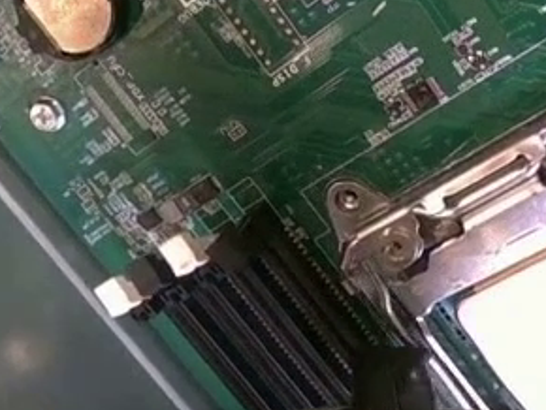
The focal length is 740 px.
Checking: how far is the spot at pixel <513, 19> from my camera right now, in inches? about 5.1 in
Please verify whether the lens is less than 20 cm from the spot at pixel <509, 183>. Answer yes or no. yes
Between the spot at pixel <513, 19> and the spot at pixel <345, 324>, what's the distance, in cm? about 7.5 cm
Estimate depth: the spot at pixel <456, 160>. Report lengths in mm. about 145 mm
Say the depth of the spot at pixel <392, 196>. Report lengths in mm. about 152 mm
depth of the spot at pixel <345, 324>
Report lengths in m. about 0.166 m
